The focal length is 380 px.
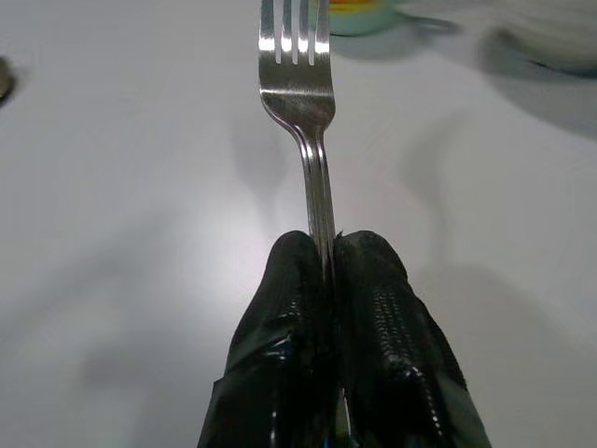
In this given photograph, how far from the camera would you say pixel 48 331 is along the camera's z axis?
137 millimetres

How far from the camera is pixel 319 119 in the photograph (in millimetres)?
114

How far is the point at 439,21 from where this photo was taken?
0.268 meters

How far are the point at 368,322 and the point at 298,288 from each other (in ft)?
0.047

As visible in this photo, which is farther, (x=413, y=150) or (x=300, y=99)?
(x=413, y=150)

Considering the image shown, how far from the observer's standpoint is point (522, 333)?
127 mm

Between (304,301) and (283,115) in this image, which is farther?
(283,115)

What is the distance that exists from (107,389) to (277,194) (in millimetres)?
99

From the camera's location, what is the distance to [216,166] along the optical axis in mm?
186

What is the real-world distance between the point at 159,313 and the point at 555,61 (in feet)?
0.785

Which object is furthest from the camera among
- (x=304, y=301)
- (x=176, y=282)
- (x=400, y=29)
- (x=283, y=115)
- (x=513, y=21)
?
(x=400, y=29)

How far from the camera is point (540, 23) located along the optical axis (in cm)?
19.0

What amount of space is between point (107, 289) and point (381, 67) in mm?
197

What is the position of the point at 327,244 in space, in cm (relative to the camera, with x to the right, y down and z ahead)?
(0.8, 0.6, 9.9)

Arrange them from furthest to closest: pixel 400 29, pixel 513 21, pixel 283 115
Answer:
1. pixel 400 29
2. pixel 513 21
3. pixel 283 115

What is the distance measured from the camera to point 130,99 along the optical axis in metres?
0.227

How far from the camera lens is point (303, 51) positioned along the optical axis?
0.397 feet

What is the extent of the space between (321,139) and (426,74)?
152 mm

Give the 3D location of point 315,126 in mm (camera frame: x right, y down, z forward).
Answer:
(5, -28, 113)

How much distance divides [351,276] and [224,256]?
8.6 centimetres

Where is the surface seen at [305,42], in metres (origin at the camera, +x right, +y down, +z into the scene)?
(0.002, -0.057, 0.122)

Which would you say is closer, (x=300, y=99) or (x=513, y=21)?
(x=300, y=99)

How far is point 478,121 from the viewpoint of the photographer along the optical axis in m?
0.200
